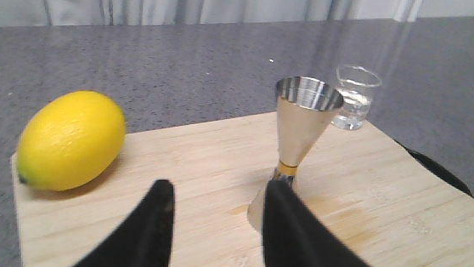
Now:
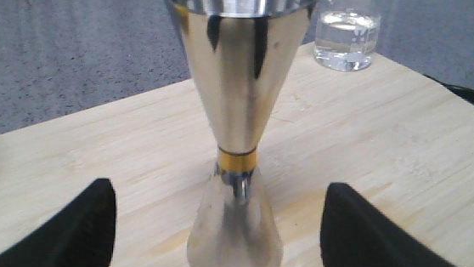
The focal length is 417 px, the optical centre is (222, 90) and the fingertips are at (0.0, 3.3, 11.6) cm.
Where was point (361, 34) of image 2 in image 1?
[358, 108]
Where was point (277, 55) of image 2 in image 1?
[321, 126]
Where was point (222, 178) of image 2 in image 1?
[277, 177]
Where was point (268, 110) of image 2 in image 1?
[309, 148]
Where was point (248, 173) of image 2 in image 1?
[291, 177]
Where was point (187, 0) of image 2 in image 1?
[282, 89]
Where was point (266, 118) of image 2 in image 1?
[307, 151]
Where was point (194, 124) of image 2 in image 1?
[247, 147]
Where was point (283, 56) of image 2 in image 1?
[323, 126]
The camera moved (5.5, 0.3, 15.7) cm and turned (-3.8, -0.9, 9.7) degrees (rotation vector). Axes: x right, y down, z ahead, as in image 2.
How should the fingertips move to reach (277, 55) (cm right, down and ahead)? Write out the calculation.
In image 1: (321, 126)
Lens distortion: small
Without the rotation = (321, 126) rotated by (3.8, 0.9, -9.7) degrees = (330, 81)
Shift in x = 330 - 277 = 53 px
Pixels from centre = 330 - 222 = 108 px
Depth = (focal length * move right - pixels from centre * move ahead) / shift = (417 * 5.5 - 108 * 15.7) / 53 = (2293.5 - 1695.6) / 53 = 597.9 / 53 = 11.3 cm
Right of the camera = (x - centre x) * depth / focal length = (277 - 222) * 11.3 / 417 = 1.5 cm
Down from the camera = (y - centre y) * depth / focal length = (55 - 90) * 11.3 / 417 = -0.9 cm
Offset = (right, down, depth) - fingertips = (1.5, -0.9, 11.3) - (0.0, 3.3, 11.6) = (1.5, -4.2, -0.3) cm
Between the fingers? no
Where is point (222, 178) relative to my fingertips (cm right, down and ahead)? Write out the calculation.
In image 1: (277, 177)
Lens distortion: small
Without the rotation = (277, 177) rotated by (3.8, 0.9, -9.7) degrees = (294, 138)
Shift in x = 294 - 222 = 72 px
Pixels from centre = 294 - 222 = 72 px
Depth = (focal length * move right - pixels from centre * move ahead) / shift = (417 * 5.5 - 72 * 15.7) / 72 = (2293.5 - 1130.4) / 72 = 1163.1 / 72 = 16.2 cm
Right of the camera = (x - centre x) * depth / focal length = (222 - 222) * 16.2 / 417 = 0.0 cm
Down from the camera = (y - centre y) * depth / focal length = (178 - 90) * 16.2 / 417 = 3.4 cm
Offset = (right, down, depth) - fingertips = (0.0, 3.4, 16.2) - (0.0, 3.3, 11.6) = (0.0, 0.1, 4.6) cm
Between the fingers? no
